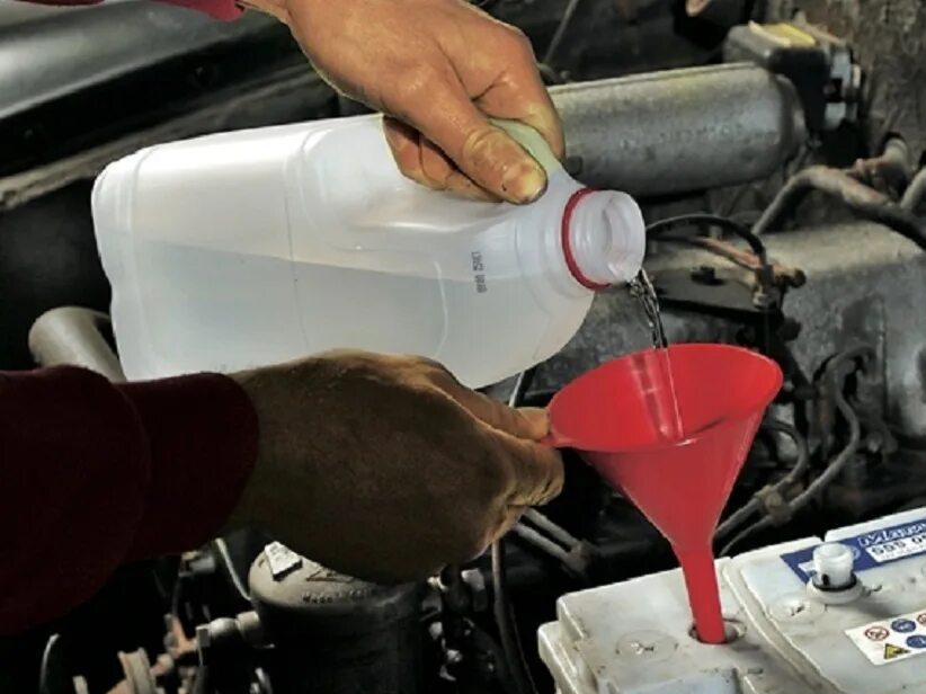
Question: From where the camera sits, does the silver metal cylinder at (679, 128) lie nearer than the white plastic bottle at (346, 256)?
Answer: no

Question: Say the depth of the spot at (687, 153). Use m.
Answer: 1.240 meters

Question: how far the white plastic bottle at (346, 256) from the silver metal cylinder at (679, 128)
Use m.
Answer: 0.255 meters

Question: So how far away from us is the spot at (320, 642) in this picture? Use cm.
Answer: 97.9 centimeters

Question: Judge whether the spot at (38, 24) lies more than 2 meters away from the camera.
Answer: no

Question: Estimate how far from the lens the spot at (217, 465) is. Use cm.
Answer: 82.7 centimeters

